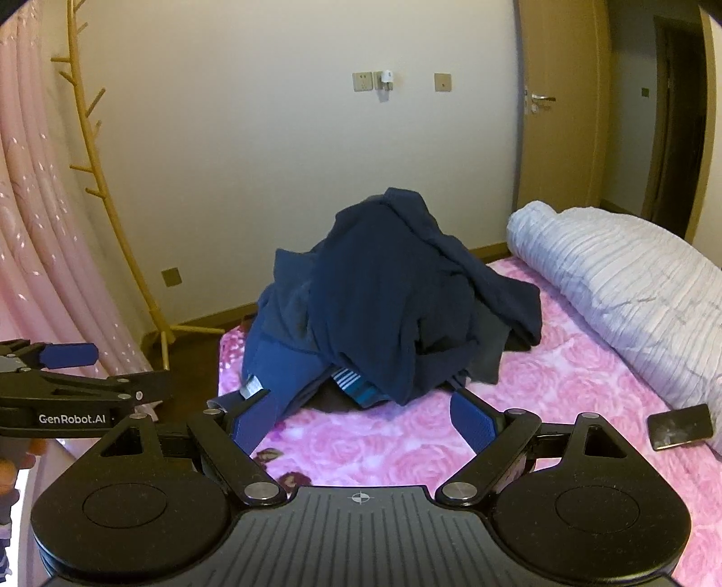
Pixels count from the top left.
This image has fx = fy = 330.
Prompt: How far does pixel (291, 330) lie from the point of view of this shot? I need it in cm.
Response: about 50.5 centimetres

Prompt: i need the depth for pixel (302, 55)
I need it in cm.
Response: about 107.5 centimetres

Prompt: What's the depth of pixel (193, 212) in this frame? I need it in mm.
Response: about 1338 millimetres

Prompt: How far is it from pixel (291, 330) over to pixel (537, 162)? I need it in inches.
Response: about 69.9 inches

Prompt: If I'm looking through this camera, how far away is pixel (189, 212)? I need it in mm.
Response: about 1329 millimetres

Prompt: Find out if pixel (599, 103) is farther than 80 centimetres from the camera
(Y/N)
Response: Y

